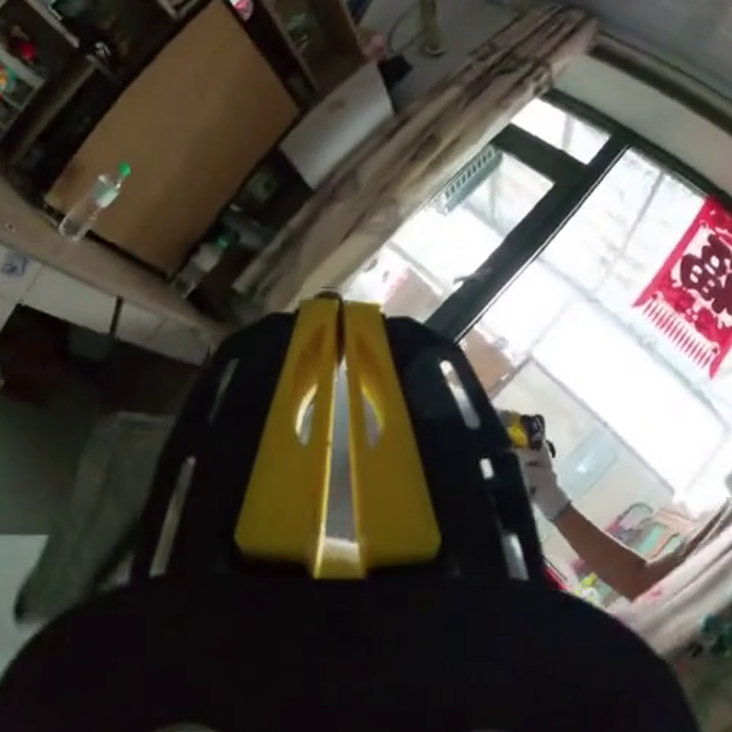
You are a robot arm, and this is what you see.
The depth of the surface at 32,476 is 4.6ft.
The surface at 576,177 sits 6.6ft from the camera.
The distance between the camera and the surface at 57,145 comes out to 3.5ft.
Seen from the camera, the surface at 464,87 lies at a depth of 5.5ft.
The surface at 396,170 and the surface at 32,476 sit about 7.1ft from each other.
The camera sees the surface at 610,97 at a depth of 6.0ft.
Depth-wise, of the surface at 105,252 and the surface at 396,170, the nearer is the surface at 105,252.
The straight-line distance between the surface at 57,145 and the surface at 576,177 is 8.5ft.
